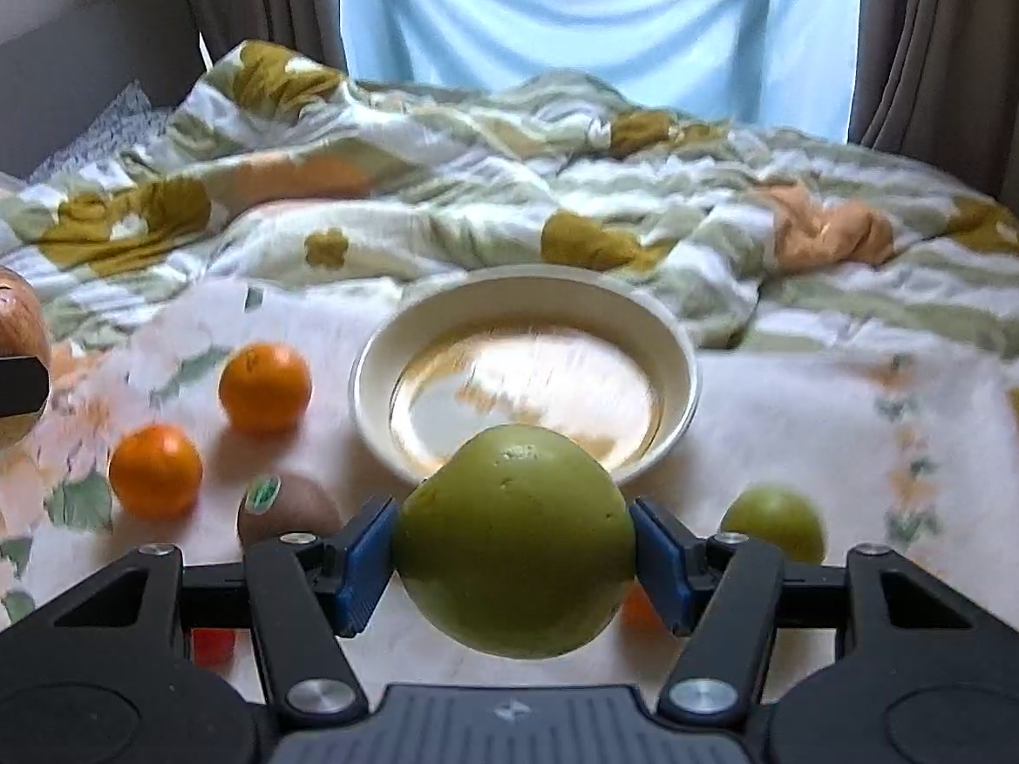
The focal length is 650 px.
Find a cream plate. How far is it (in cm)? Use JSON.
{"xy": [580, 355], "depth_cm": 41.4}
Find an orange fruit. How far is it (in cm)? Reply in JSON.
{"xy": [153, 469], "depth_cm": 31.3}
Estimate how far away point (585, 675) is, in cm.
25.8
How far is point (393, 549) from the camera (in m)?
0.13
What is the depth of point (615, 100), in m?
1.26
